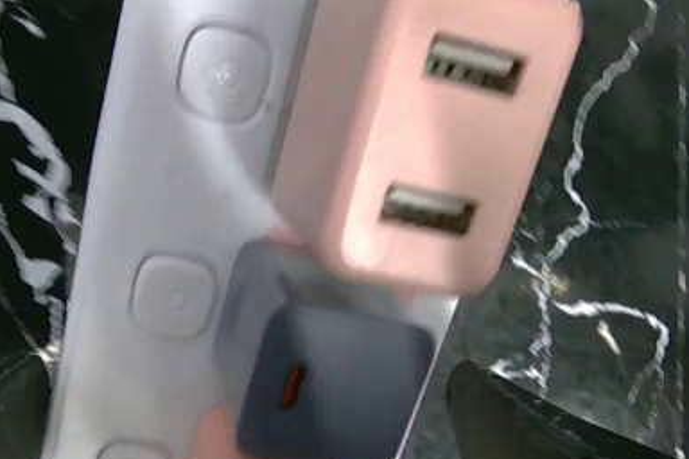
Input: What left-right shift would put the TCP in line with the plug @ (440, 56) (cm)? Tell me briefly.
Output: Just about 2.4 cm to the right.
